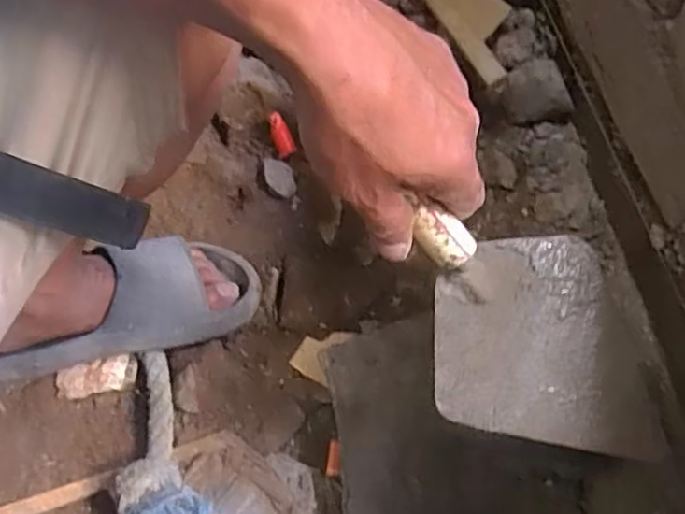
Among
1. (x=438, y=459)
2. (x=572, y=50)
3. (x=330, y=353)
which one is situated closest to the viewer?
(x=438, y=459)

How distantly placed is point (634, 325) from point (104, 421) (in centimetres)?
55.2

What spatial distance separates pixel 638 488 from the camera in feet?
1.896

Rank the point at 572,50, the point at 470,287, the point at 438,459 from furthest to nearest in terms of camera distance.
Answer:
the point at 572,50
the point at 438,459
the point at 470,287

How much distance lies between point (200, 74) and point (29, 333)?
1.198 ft

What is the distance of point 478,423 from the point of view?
0.426 meters

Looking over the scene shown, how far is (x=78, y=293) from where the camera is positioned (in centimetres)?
61.1

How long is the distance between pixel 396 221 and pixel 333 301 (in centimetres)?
37.8

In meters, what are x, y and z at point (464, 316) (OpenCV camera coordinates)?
(0.079, 0.039, 0.423)

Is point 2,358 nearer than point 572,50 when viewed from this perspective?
Yes

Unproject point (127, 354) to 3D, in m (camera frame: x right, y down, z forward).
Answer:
(-0.215, 0.100, 0.683)

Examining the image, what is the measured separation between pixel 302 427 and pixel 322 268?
0.173 metres

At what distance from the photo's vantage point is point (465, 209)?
0.364 meters

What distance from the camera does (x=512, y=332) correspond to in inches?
16.94

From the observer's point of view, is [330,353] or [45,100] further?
[330,353]

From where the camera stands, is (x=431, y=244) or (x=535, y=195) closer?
(x=431, y=244)

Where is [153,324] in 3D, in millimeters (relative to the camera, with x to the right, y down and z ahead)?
(-180, 66, 652)

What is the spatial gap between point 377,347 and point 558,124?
0.337m

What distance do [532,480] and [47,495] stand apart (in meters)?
0.448

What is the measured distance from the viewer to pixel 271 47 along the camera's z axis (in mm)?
286

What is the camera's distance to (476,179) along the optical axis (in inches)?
13.55

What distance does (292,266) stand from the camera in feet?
2.430

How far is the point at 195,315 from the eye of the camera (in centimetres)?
66.6
